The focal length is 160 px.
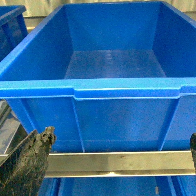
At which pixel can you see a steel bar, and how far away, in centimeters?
(119, 161), 28.2 centimeters

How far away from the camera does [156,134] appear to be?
247 mm

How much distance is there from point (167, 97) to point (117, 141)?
122mm

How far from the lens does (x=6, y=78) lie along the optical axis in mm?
222

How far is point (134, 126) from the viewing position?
0.23m

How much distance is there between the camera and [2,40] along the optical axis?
47.9 centimetres

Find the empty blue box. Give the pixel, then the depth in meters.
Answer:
(83,87), 0.179 meters

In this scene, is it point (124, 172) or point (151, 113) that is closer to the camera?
point (151, 113)

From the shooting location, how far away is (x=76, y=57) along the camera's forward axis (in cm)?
61.3

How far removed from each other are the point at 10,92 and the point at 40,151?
5.04 inches

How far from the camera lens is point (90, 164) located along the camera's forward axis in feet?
0.95

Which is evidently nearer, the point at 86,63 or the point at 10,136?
the point at 10,136

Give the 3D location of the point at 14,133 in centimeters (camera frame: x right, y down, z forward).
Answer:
(-17.2, 7.3, 34.2)

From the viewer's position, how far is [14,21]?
0.56 meters

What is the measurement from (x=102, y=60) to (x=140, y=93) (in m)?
0.43

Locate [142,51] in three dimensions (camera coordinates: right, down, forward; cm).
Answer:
(17.0, -18.1, 62.2)

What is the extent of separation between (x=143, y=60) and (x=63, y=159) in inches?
17.06

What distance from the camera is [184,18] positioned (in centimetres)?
36.2
